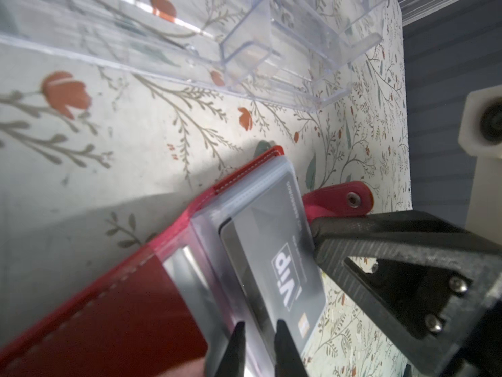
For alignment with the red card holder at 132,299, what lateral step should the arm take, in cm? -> About 3.9 centimetres to the left, I think.
